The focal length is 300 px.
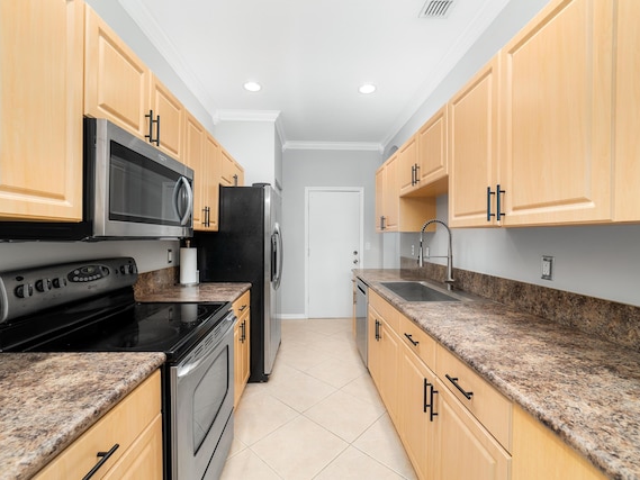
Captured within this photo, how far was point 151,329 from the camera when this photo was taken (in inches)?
53.0

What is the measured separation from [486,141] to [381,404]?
1963mm

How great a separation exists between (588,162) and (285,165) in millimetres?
4107

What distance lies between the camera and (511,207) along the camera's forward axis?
4.05 feet

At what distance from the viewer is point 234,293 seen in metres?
2.13

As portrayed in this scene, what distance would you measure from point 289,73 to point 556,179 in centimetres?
241

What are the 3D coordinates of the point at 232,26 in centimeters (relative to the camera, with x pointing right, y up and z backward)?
(-62, 150, -215)

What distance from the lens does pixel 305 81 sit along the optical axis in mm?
2866

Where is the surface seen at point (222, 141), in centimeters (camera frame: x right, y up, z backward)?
(-115, 117, -360)

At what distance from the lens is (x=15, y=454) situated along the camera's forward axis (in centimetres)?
55

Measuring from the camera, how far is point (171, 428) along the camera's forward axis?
42.4 inches

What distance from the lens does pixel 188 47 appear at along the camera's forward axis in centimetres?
239

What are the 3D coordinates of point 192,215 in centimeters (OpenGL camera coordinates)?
(-82, 16, -196)

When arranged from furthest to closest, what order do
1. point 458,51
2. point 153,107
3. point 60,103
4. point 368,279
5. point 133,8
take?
1. point 368,279
2. point 458,51
3. point 133,8
4. point 153,107
5. point 60,103

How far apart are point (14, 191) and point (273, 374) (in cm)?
245

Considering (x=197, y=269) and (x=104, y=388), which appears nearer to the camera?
(x=104, y=388)

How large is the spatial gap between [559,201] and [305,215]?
3.81m

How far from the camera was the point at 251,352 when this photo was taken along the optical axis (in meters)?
2.62

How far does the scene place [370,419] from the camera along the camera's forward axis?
2127mm

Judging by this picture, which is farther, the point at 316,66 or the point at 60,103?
the point at 316,66

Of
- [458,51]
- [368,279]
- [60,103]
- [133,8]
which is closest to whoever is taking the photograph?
[60,103]

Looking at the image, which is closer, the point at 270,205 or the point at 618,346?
the point at 618,346

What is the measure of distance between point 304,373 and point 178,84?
9.20ft
